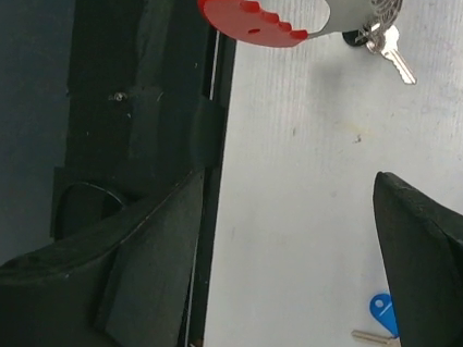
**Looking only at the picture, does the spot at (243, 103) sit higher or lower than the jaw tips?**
The spot at (243, 103) is higher in the picture.

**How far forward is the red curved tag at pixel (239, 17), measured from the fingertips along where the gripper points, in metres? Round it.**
Looks like 0.09 metres.

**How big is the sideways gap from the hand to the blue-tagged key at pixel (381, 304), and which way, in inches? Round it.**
Something like 3 inches to the right.

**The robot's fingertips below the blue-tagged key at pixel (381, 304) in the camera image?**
No.

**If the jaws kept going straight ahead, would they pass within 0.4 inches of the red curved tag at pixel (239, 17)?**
no

